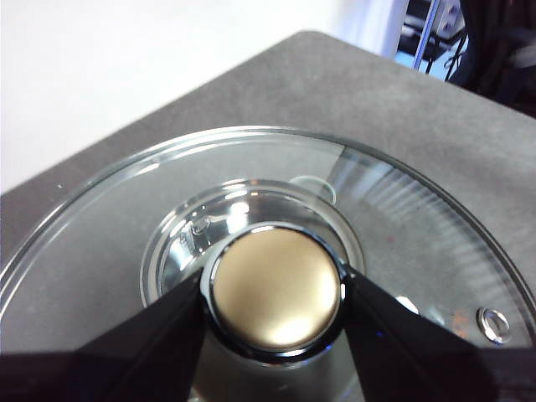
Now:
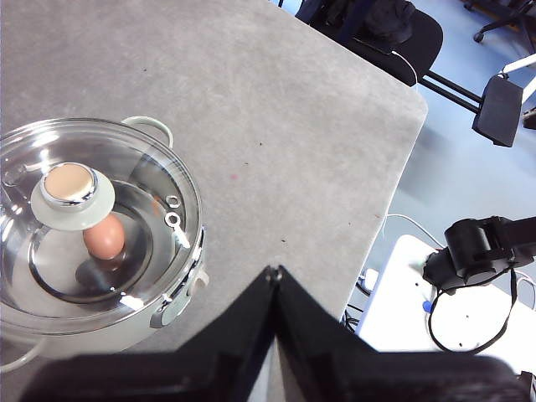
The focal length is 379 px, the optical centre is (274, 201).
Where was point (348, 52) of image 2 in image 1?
[515, 112]
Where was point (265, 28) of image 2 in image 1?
[419, 96]
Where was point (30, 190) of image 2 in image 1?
[214, 238]
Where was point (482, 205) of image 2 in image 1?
out of view
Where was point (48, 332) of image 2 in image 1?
hidden
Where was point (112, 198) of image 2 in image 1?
hidden
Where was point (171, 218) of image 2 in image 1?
hidden
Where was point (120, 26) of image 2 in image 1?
[284, 104]
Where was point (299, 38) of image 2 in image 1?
[456, 103]
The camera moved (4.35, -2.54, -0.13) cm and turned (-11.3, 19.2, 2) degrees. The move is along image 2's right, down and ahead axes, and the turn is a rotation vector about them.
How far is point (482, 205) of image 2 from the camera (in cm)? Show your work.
Same point in image 1: out of view, so can't triangulate
Estimated depth ≈ 190.2 cm
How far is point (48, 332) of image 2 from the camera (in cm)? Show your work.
Same point in image 1: hidden, so can't triangulate
Estimated depth ≈ 32.6 cm
